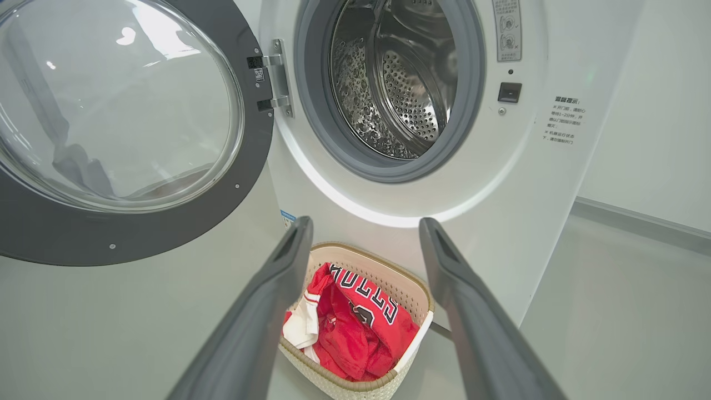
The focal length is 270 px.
how far between the clothes located at (361, 328) and the bare steel drum located at (400, 83)
A) 1.85 m
B) 0.57 m
C) 0.32 m
D) 1.03 m
Answer: B
Work out how far the bare steel drum located at (400, 83) is from the camera's viewpoint.
A) 1.27 m
B) 0.69 m
C) 2.33 m
D) 0.38 m
Answer: B
Depth estimate for the point at (306, 80), please.
A) 0.45 m
B) 0.88 m
C) 1.72 m
Answer: A
Based on this photo, what's the distance between the point at (495, 115) and the point at (343, 287)?
A) 0.56 m
B) 0.33 m
Answer: B
